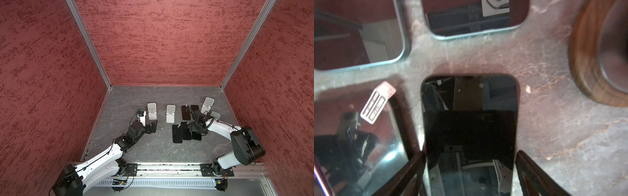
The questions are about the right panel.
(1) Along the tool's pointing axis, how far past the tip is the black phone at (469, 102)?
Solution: 0.011 m.
